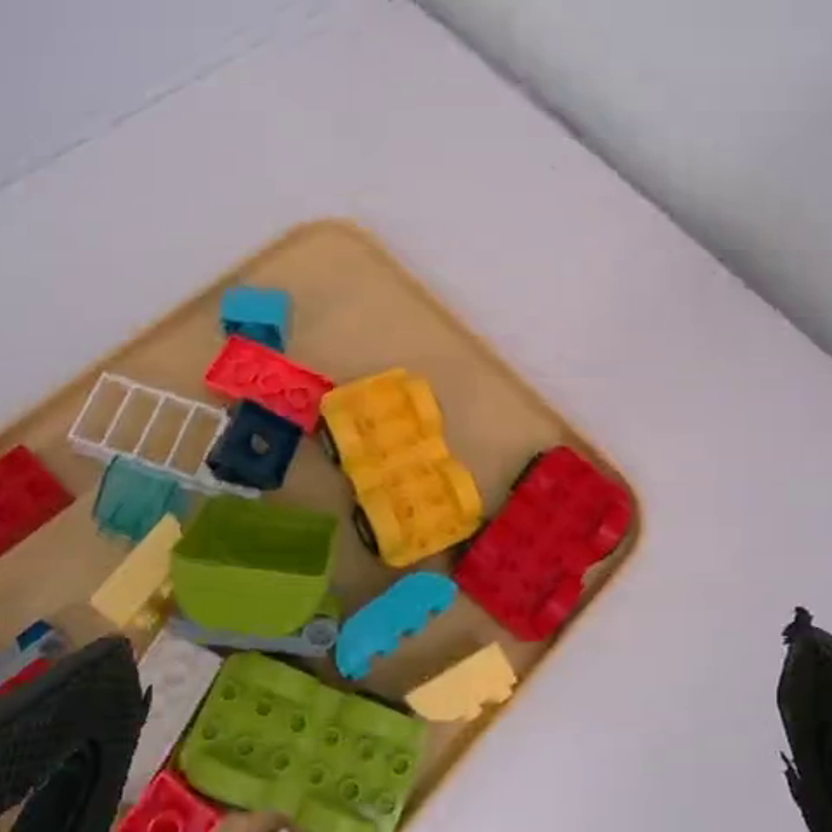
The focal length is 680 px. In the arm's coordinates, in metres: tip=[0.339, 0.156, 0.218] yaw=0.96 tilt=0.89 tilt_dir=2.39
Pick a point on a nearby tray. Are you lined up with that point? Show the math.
Nearby tray: at (340, 286)
Spot straight below the gripper: (371, 707)
Gap right in the image: about -0.029 m
Gap up in the image: about 0.228 m
Image right, in the arm's axes = (cos(yaw), sin(yaw)) = (cos(0.96), sin(0.96)) = (0.574, 0.819)
Image up, in the arm's axes = (-sin(yaw), cos(yaw)) = (-0.819, 0.574)
Move = gap right * image right + gap up * image up = -0.029 * (0.574, 0.819) + 0.228 * (-0.819, 0.574) = (-0.203, 0.107) m
New position = tip + move = (0.339, 0.156) + (-0.203, 0.107) = (0.136, 0.263) m
Distance to move = sqrt((-0.203)^2 + 0.107^2) = 0.229 m
Lined up (within 0.02 m)? 0.229 >= 0.02, so no
